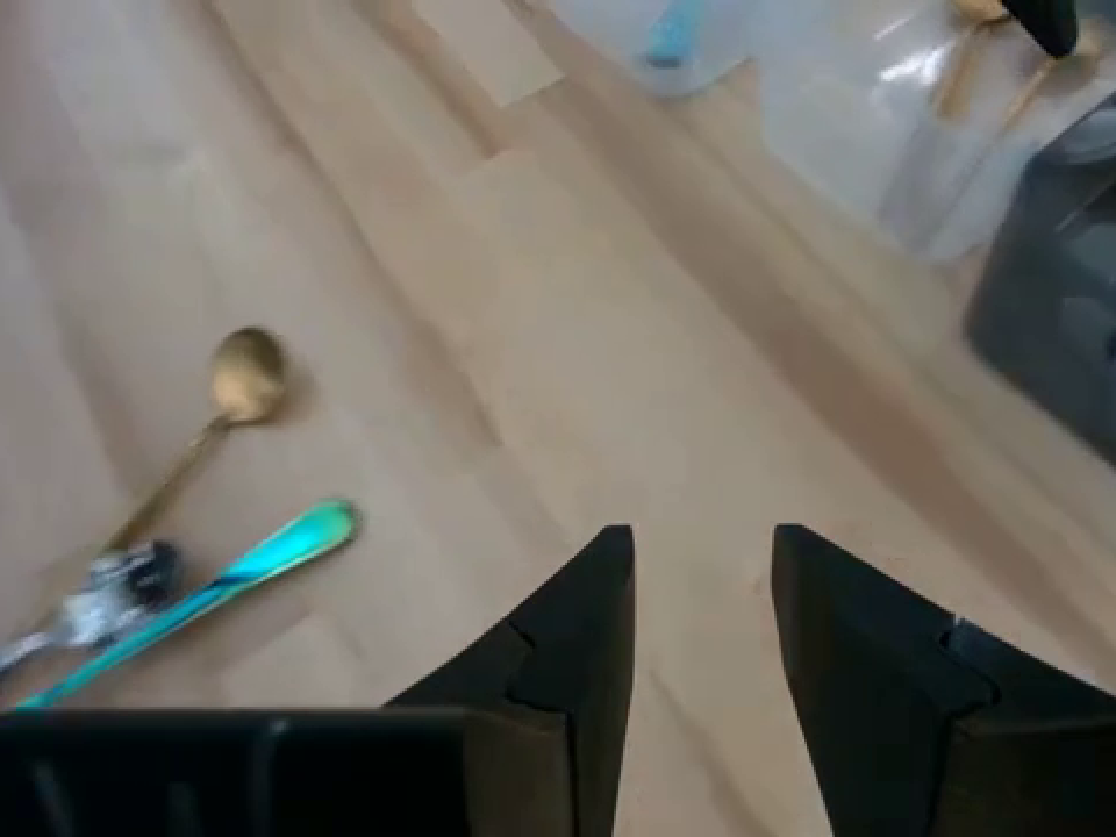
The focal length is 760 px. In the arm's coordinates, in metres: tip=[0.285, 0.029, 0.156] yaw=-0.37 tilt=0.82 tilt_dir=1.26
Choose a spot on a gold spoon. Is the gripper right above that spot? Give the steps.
Gold spoon: pixel (247, 368)
Going straight down, the gripper lands at: (704, 696)
Error right in the picture ≈ -0.184 m
Error up in the picture ≈ 0.124 m
Picture right, in the arm's axes = (cos(yaw), sin(yaw)) = (cos(-0.37), sin(-0.37)) = (0.932, -0.362)
Picture up, in the arm's axes = (-sin(yaw), cos(yaw)) = (0.362, 0.932)
Move = error right × picture right + error up × picture up = -0.184 × (0.932, -0.362) + 0.124 × (0.362, 0.932) = (-0.127, 0.182) m
Goal = tip + move = (0.285, 0.029) + (-0.127, 0.182) = (0.158, 0.211) m
Distance to move = √((-0.127)² + 0.182²) = 0.222 m
Lined up (within 0.02 m)? 0.222 ≥ 0.02, so no
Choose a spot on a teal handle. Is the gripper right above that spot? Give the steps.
Teal handle: pixel (319, 531)
Going straight down, the gripper lands at: (704, 696)
Error right in the picture ≈ -0.144 m
Error up in the picture ≈ 0.057 m
Picture right, in the arm's axes = (cos(yaw), sin(yaw)) = (cos(-0.37), sin(-0.37)) = (0.932, -0.362)
Picture up, in the arm's axes = (-sin(yaw), cos(yaw)) = (0.362, 0.932)
Move = error right × picture right + error up × picture up = -0.144 × (0.932, -0.362) + 0.057 × (0.362, 0.932) = (-0.114, 0.105) m
Goal = tip + move = (0.285, 0.029) + (-0.114, 0.105) = (0.171, 0.134) m
Distance to move = √((-0.114)² + 0.105²) = 0.155 m
Lined up (within 0.02 m)? 0.155 ≥ 0.02, so no
